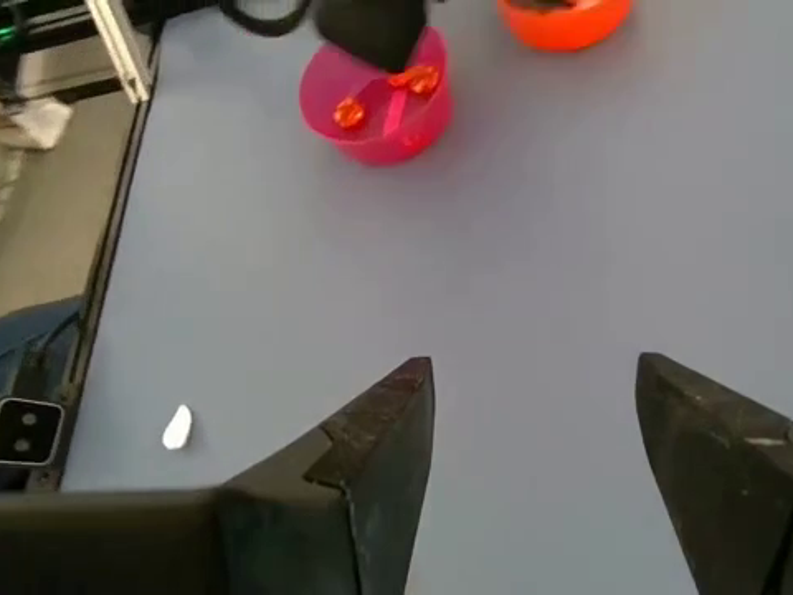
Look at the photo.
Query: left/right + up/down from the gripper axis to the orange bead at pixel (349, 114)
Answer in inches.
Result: Aligning the claw with the orange bead at pixel (349, 114) in gripper coordinates takes 4.5in left and 1.6in up.
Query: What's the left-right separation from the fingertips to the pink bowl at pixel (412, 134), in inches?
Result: The TCP must translate sideways to align with the pink bowl at pixel (412, 134), by 2.3in left.
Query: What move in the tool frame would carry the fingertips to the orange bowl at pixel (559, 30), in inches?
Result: The fingertips will meet the orange bowl at pixel (559, 30) after a gripper-frame move of 1.9in right, 3.9in up and 13.0in forward.
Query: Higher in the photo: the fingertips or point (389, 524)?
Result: The fingertips are higher in the photo.
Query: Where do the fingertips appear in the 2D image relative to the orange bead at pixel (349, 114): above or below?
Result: In the 2D image, the fingertips are below the orange bead at pixel (349, 114).
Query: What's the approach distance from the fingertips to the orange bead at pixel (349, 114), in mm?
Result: Projected onto the approach axis, the distance from the fingertips to the orange bead at pixel (349, 114) comes to 360mm.
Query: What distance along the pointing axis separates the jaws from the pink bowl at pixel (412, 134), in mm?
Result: Along where the gripper points, the separation between its tips and the pink bowl at pixel (412, 134) is 304mm.
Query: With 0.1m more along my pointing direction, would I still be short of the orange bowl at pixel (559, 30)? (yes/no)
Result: yes
